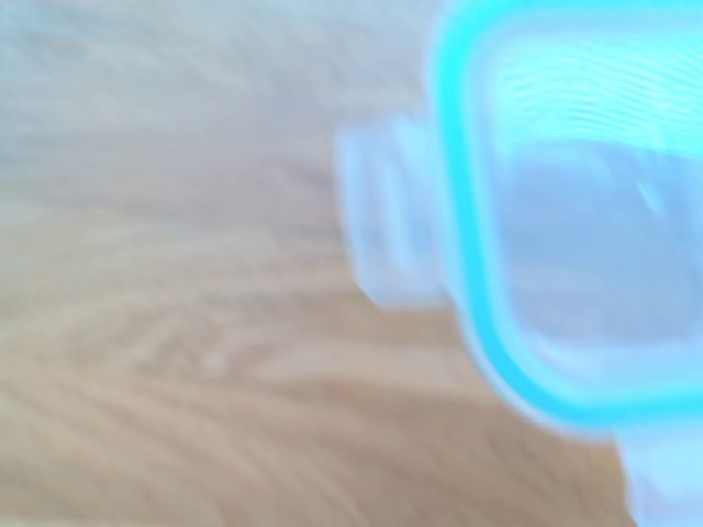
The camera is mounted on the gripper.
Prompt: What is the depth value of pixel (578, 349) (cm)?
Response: 25 cm

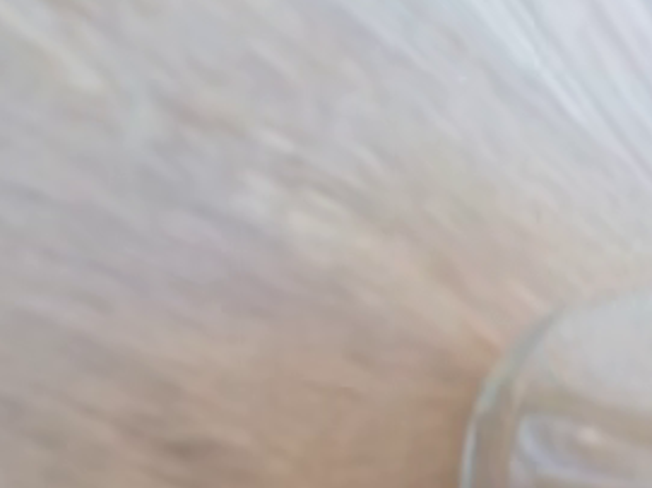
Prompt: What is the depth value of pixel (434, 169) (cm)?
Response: 20 cm

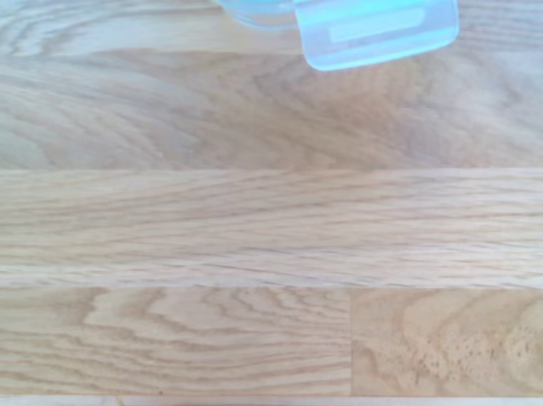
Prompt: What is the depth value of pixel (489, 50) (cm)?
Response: 22 cm

